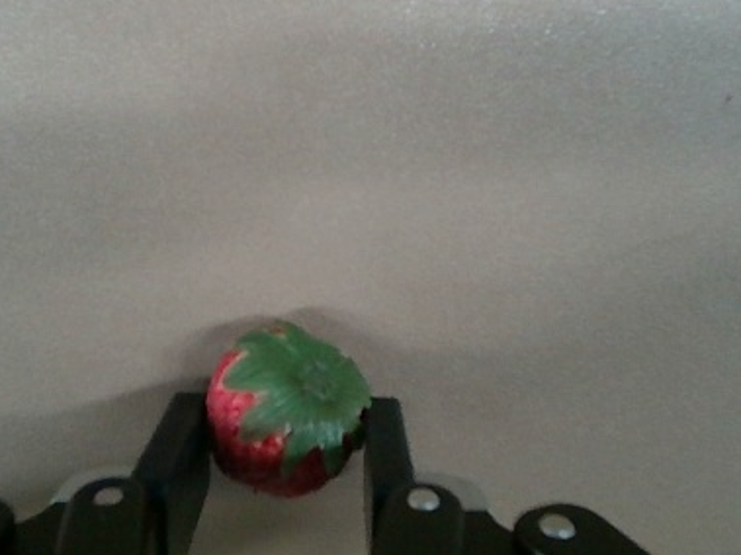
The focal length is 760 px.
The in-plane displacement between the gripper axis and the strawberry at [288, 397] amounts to 0.2 cm right and 2.4 cm up.
